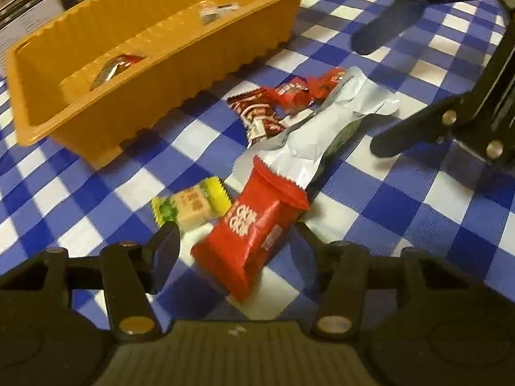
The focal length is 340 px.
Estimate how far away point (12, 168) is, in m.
0.259
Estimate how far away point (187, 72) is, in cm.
24.5
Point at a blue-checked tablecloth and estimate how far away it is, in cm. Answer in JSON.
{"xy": [19, 195], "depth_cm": 23.6}
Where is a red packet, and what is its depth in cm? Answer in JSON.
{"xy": [245, 245], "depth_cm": 15.4}
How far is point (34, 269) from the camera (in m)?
0.074
